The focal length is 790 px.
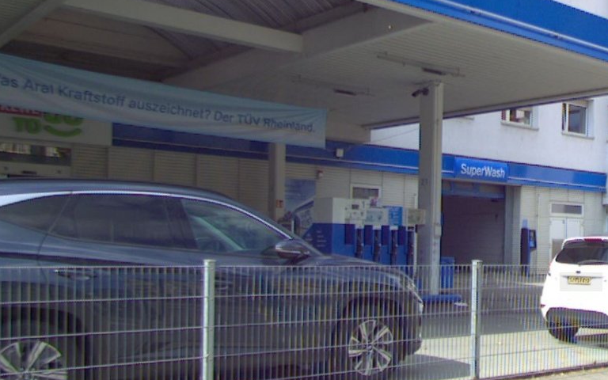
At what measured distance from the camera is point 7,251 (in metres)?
5.56

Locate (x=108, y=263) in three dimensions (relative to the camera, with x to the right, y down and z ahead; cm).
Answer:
(-131, 50, 582)

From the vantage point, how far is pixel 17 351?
213 inches

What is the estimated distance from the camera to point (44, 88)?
39.7 ft

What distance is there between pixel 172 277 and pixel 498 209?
2382 cm

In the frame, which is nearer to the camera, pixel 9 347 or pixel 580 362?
pixel 9 347

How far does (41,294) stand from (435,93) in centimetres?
1142

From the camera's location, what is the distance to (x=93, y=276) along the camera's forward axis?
5704 mm

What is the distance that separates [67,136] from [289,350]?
14.5m

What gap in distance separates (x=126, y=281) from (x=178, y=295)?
38cm

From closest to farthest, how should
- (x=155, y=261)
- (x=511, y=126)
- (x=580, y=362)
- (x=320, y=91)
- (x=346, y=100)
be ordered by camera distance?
(x=155, y=261)
(x=580, y=362)
(x=320, y=91)
(x=346, y=100)
(x=511, y=126)

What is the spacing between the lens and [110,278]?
558 cm

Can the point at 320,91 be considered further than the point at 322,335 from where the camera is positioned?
Yes

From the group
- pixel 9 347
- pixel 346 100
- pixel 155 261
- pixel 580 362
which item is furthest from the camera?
pixel 346 100

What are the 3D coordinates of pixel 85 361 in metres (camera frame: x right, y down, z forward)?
(-1.49, 1.17, 5.87)

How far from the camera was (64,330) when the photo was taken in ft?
18.3

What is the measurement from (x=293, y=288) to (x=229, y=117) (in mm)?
7491

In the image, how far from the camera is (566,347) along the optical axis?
899cm

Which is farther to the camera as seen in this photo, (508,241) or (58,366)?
(508,241)

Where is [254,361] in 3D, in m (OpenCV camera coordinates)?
(-0.37, 1.28, 6.25)

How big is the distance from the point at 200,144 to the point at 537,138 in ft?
41.4

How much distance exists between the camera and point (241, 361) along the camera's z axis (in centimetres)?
617

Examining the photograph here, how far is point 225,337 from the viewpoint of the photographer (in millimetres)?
5974
